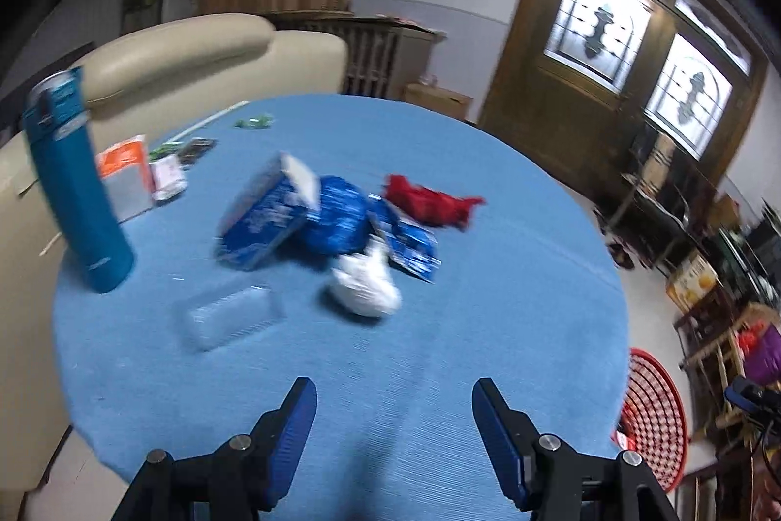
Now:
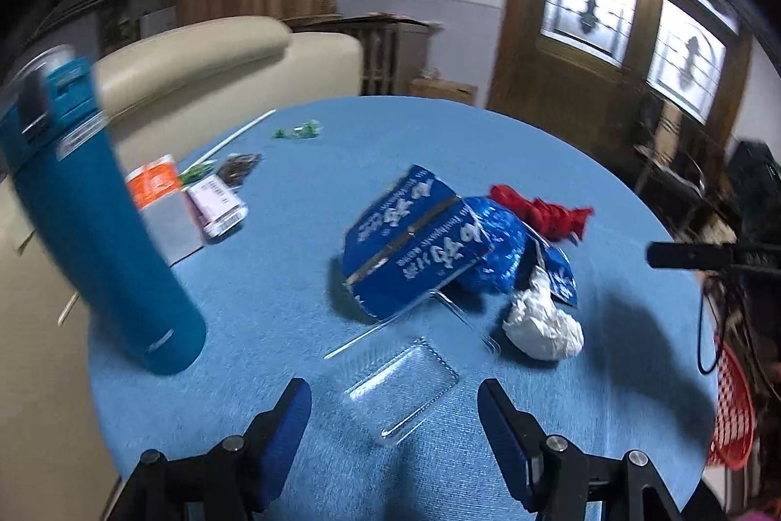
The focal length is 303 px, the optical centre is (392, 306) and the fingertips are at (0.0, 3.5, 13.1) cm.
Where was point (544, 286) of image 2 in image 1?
[378, 252]
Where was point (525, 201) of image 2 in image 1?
[408, 188]
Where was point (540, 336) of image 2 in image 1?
[343, 286]
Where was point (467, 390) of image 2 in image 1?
[284, 326]
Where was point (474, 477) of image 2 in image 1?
[246, 389]
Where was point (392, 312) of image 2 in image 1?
[245, 259]
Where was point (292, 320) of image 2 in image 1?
[188, 262]
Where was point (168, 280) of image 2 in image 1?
[114, 230]
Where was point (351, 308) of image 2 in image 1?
[225, 256]
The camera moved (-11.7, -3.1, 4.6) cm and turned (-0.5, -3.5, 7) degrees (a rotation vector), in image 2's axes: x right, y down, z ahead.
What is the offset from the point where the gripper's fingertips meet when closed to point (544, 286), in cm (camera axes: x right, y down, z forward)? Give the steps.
In image 1: (378, 252)
Lens distortion: too large to triangulate
Estimated depth ≈ 20.4 cm
Right of the camera ≈ 11.3 cm
Down from the camera ≈ -1.5 cm
From the fingertips = (right, down, depth) - fingertips = (11.3, -1.5, 20.4) - (0.0, 3.5, 13.1) = (11.3, -5.0, 7.3) cm
Between the fingers? no
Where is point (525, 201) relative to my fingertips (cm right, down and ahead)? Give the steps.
In image 1: (408, 188)
Lens distortion: too large to triangulate
Estimated depth ≈ 27.4 cm
Right of the camera ≈ 13.6 cm
Down from the camera ≈ -10.6 cm
From the fingertips = (right, down, depth) - fingertips = (13.6, -10.6, 27.4) - (0.0, 3.5, 13.1) = (13.6, -14.1, 14.3) cm
Between the fingers? no
